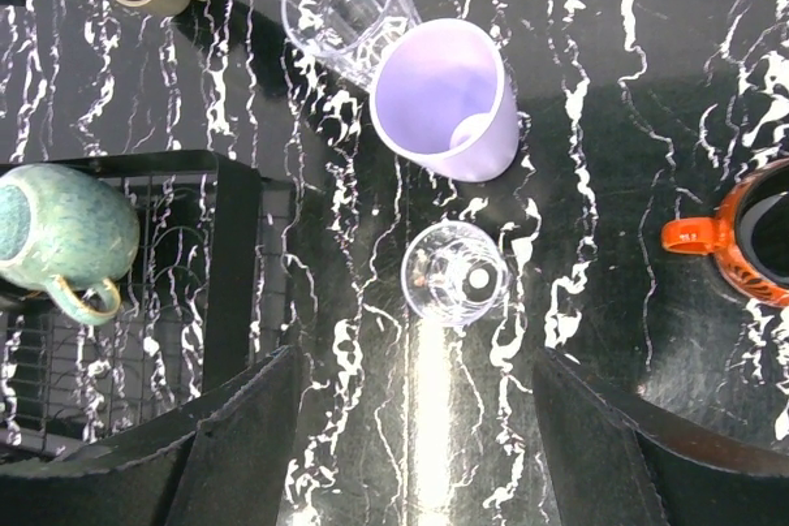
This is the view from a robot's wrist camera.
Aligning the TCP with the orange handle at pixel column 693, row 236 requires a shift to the right.
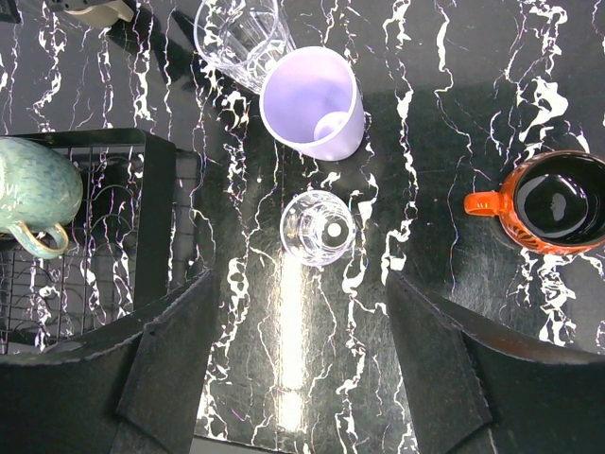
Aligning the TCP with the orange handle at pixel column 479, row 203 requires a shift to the right.
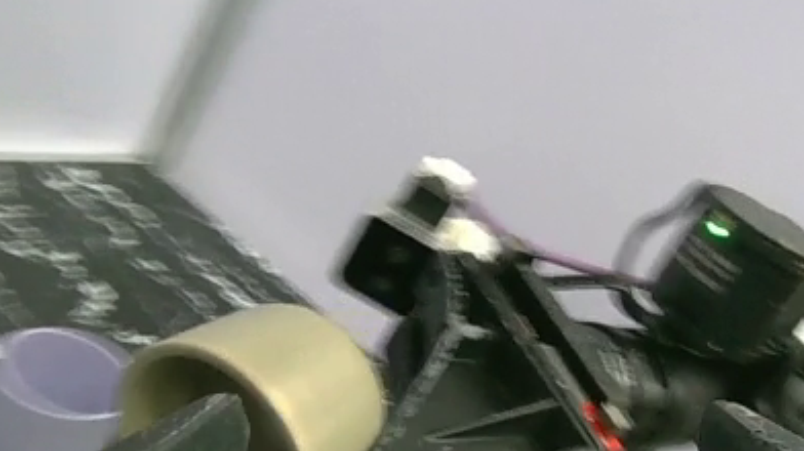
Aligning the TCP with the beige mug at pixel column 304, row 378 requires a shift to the left.
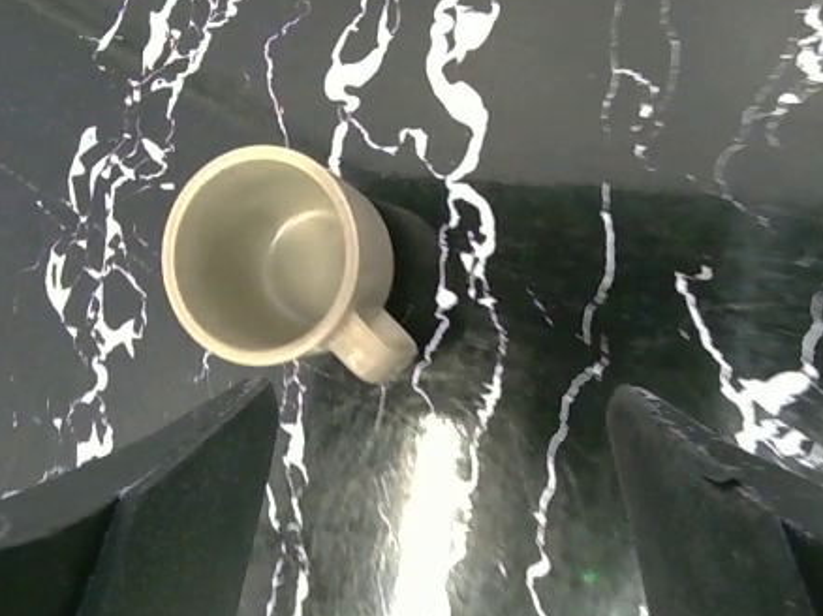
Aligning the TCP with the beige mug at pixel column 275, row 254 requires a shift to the left.
